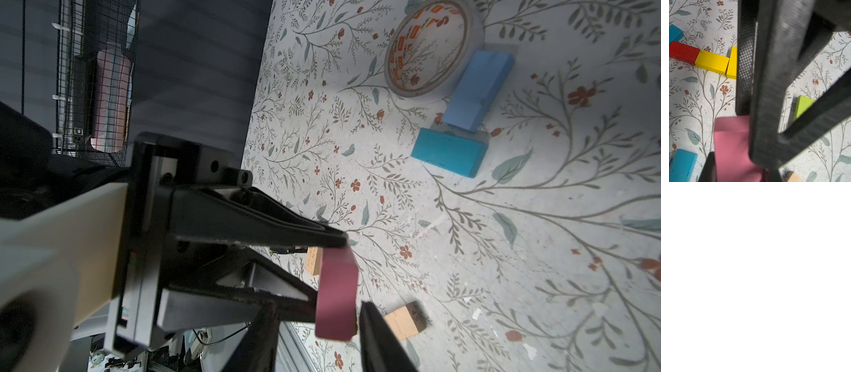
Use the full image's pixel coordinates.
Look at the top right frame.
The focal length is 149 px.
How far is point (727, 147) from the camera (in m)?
0.075
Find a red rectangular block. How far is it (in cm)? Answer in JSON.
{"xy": [683, 51], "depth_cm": 28.9}
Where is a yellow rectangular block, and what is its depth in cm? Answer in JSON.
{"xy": [711, 61], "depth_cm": 28.3}
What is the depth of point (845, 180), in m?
0.228
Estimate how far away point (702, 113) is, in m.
0.259
